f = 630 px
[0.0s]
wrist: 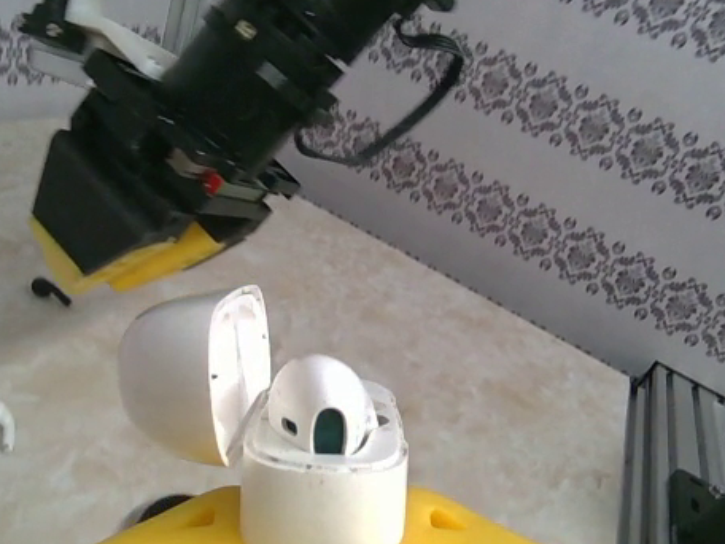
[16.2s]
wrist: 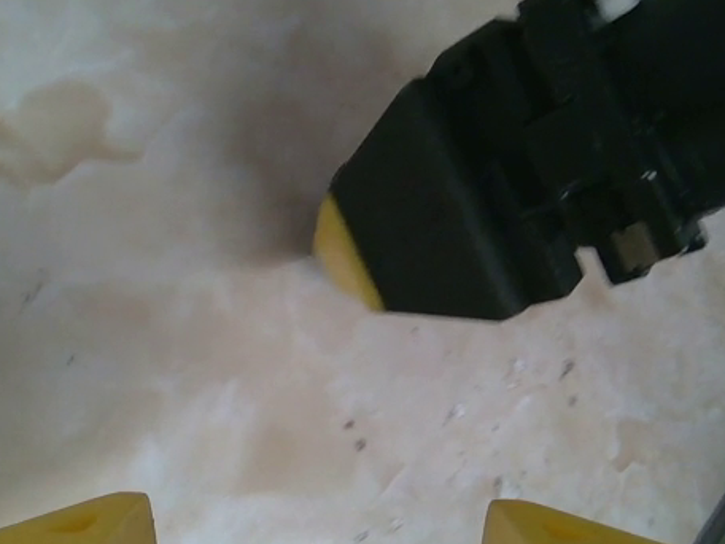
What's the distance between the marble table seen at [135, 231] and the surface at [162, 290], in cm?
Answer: 1.9 cm
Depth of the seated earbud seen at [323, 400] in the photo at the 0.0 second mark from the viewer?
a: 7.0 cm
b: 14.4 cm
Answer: a
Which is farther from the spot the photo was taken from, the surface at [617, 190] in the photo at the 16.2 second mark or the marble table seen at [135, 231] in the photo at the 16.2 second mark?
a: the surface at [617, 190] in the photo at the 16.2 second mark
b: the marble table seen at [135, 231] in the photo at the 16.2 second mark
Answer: b
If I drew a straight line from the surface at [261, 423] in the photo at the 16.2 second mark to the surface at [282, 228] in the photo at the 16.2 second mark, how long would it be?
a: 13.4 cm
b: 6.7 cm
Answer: b
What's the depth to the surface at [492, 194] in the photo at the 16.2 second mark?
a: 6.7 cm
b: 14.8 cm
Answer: b
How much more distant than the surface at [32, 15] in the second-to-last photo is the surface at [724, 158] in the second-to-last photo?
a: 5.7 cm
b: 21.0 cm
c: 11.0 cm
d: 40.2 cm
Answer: d
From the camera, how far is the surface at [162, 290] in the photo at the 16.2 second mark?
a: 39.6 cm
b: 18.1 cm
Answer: b
